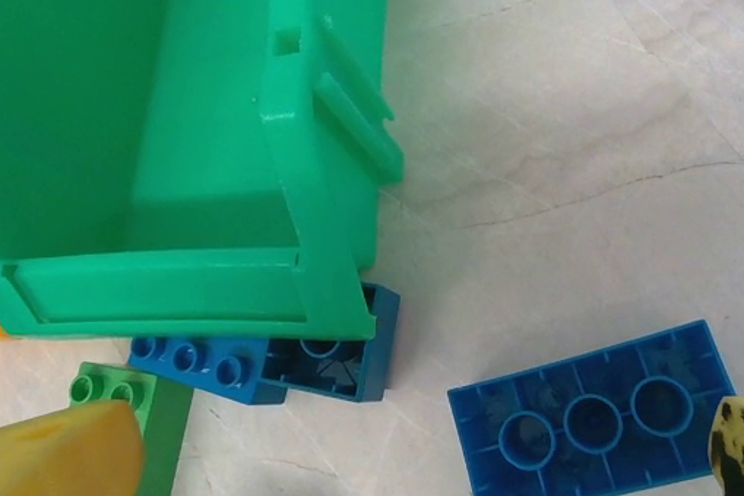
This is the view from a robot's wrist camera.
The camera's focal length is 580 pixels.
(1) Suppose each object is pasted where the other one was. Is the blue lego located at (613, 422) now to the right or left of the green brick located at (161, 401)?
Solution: left
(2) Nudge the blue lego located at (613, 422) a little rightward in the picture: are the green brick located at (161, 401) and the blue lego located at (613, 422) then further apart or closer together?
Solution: further apart
